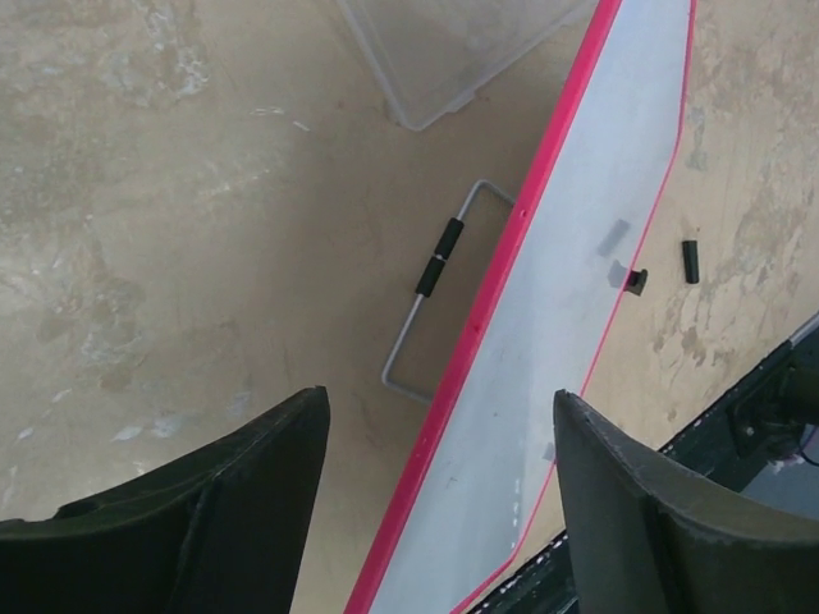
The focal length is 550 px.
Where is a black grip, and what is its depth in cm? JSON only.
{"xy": [434, 267], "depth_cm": 36.3}
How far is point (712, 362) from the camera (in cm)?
55.5
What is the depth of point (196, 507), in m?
0.077
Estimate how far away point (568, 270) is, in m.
0.240
